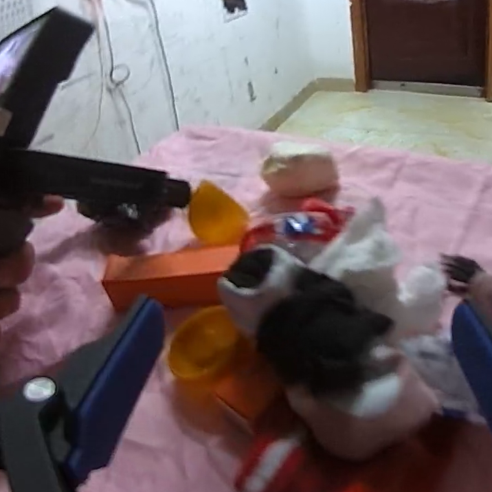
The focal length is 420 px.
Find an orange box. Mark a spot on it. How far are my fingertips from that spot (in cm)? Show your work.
Where the fingertips would meet: pixel (310, 314), depth ≈ 12.9 cm
Orange box: pixel (175, 277), depth ≈ 21.7 cm
Forward = object depth - fingertip depth = 21.7 - 12.9 = 8.8 cm
Right of the fingertips ≈ -7.2 cm
Down from the fingertips ≈ 0.6 cm
Distance = √(forward² + right² + down²) = √(8.8² + (-7.2)² + 0.6²) = 11.4 cm
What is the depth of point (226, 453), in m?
0.15
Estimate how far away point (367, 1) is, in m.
2.40
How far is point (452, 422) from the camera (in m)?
0.15
